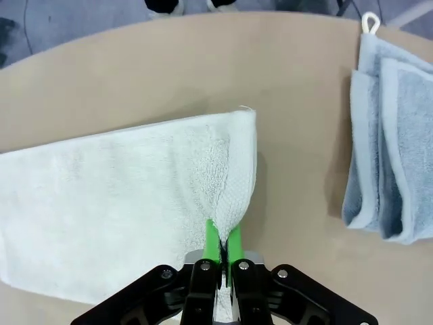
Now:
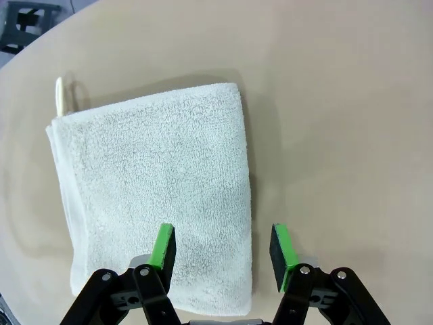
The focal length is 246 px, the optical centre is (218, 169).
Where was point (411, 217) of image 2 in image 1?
hidden
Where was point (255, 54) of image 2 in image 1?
[91, 124]
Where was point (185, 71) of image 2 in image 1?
[51, 134]
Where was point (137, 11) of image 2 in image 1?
[29, 83]
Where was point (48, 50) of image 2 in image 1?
out of view
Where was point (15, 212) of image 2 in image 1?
out of view
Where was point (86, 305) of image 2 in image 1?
on the gripper
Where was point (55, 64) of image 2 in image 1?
out of view
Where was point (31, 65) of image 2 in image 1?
out of view
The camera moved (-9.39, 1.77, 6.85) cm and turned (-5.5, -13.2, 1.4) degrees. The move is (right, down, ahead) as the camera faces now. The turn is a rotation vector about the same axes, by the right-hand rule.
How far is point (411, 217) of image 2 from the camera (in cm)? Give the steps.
Match in image 1: hidden, so can't triangulate
Depth by eye ≈ 14.6 cm
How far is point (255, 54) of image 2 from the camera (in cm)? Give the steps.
Match in image 1: (91, 124)
Lens distortion: too large to triangulate
Depth by eye ≈ 15.1 cm
